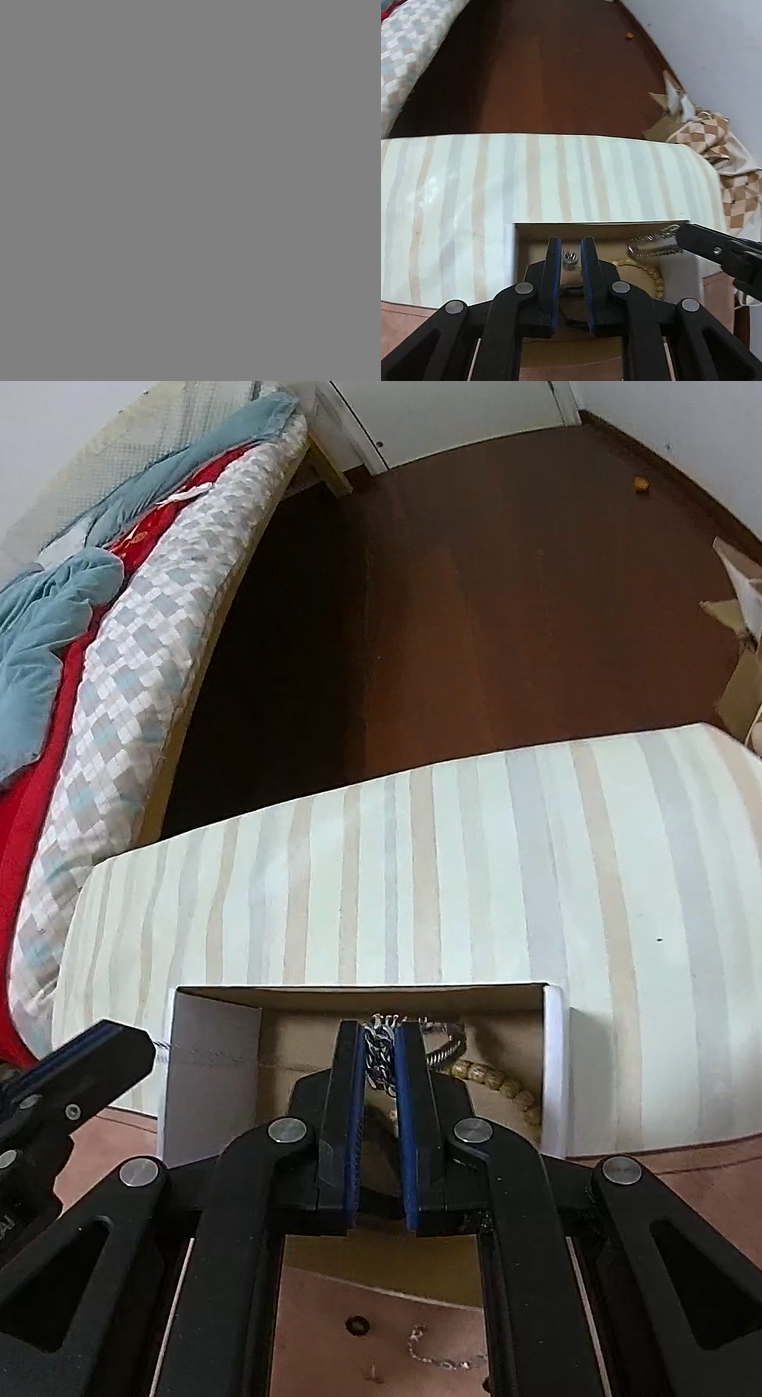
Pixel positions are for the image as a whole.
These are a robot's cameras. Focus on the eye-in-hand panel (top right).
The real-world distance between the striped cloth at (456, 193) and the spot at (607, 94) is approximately thirty-seven inches.
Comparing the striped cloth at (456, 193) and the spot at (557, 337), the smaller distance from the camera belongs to the spot at (557, 337).
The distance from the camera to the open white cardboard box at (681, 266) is eight inches.
